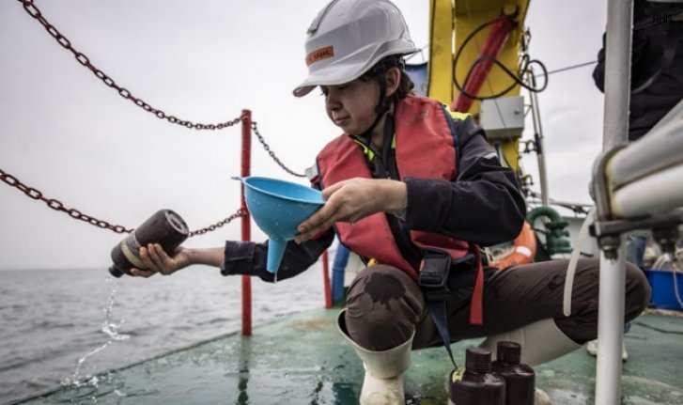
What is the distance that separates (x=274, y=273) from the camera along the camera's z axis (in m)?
1.54

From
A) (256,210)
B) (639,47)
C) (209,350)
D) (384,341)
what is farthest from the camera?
(209,350)

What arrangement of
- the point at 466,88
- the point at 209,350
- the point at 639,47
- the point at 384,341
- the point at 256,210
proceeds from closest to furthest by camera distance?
the point at 256,210
the point at 384,341
the point at 639,47
the point at 209,350
the point at 466,88

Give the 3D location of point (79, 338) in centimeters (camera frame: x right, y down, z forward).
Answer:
(-381, 198, 572)

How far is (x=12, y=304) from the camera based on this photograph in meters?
13.1

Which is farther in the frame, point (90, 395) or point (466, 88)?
point (466, 88)

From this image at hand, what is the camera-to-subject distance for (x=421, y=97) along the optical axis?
5.55ft

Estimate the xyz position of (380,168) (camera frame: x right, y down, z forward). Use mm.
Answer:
(167, -143, 1662)

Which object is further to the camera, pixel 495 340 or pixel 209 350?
pixel 209 350

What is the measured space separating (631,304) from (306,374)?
1.43 meters

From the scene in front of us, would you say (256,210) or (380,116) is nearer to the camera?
(256,210)

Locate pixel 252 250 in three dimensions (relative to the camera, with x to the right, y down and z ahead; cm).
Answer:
(-37, 20, 164)

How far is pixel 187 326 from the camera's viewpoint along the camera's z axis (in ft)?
20.9

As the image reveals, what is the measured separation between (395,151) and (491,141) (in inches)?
135

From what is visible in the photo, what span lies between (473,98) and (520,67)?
1202mm

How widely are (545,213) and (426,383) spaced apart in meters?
3.21

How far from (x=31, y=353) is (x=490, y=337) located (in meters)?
5.33

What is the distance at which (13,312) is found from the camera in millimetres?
10523

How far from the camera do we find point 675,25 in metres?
1.51

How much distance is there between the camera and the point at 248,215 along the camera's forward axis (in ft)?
9.04

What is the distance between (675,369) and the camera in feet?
6.79

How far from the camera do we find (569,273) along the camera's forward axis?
0.84m

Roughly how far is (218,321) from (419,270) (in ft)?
19.8
